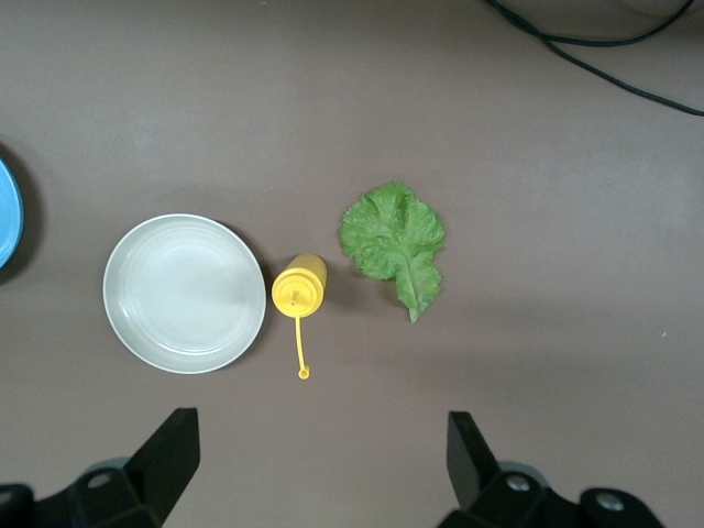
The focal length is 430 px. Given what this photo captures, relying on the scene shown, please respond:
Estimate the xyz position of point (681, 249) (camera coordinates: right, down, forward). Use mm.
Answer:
(409, -21, 528)

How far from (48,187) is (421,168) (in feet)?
1.512

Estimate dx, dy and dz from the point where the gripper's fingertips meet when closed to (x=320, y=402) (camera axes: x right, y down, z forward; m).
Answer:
(-0.034, 0.119, 0.394)

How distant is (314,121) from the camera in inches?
20.06

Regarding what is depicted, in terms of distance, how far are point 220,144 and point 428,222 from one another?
267 millimetres

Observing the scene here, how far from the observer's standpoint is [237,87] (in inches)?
19.86

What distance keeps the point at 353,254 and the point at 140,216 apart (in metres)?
0.269

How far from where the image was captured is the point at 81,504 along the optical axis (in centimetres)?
9.7

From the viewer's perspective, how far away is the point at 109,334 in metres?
0.547

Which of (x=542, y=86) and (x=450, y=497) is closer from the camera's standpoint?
(x=542, y=86)

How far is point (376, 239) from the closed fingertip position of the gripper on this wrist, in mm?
364

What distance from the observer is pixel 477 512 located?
0.299ft

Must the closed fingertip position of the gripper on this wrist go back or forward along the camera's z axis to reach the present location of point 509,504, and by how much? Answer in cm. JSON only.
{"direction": "back", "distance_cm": 6.8}

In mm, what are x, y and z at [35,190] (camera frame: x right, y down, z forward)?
(-395, -93, 523)

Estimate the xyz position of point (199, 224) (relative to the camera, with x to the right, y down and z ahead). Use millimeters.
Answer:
(-187, -49, 512)

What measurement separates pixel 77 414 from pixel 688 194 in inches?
32.72

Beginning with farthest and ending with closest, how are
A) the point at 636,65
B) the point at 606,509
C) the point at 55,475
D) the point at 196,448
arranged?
the point at 55,475 > the point at 636,65 > the point at 196,448 > the point at 606,509

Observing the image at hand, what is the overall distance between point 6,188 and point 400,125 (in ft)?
1.587

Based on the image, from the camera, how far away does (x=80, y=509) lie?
0.095 m

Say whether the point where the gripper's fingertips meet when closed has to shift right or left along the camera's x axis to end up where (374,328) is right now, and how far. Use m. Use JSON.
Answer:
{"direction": "right", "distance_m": 0.036}

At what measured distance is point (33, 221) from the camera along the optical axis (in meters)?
0.528

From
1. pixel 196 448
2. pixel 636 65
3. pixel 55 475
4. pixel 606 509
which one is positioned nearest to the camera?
pixel 606 509

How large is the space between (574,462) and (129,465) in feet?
2.017

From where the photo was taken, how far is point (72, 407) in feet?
1.838

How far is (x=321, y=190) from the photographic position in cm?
52.1

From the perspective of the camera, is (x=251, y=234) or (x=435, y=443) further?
(x=435, y=443)
